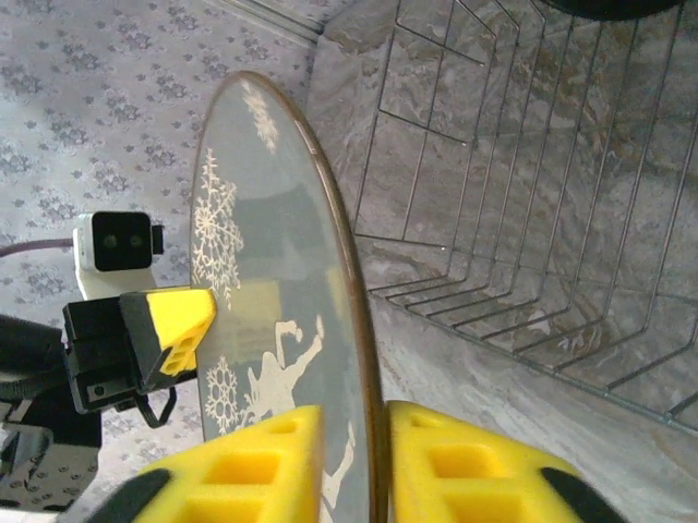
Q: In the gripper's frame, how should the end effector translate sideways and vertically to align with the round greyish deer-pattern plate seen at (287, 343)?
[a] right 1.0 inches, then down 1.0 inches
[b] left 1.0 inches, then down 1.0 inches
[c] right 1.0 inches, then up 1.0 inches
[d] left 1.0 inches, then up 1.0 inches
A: b
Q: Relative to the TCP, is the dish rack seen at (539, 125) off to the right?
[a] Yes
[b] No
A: a
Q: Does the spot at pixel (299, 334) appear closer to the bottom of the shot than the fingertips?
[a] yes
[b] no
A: b
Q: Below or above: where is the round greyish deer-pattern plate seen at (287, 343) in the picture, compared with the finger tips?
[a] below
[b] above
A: b
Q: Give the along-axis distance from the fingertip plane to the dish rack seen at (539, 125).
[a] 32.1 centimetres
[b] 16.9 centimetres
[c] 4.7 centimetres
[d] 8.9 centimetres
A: a
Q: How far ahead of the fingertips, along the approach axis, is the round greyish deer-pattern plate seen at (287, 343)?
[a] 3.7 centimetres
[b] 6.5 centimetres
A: b
